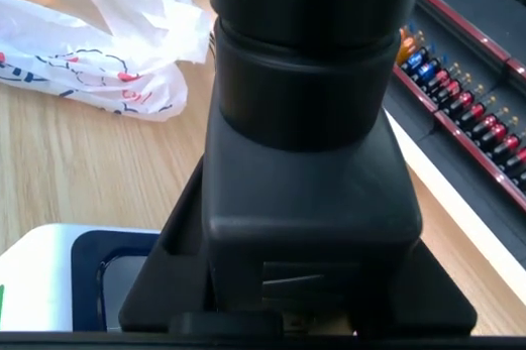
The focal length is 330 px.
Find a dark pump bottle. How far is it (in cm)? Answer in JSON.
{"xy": [471, 116], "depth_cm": 161.7}
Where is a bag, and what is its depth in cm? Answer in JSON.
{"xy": [99, 62], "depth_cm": 24.4}
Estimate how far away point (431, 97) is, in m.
1.720
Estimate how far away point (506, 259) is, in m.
0.281
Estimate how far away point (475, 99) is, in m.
1.628
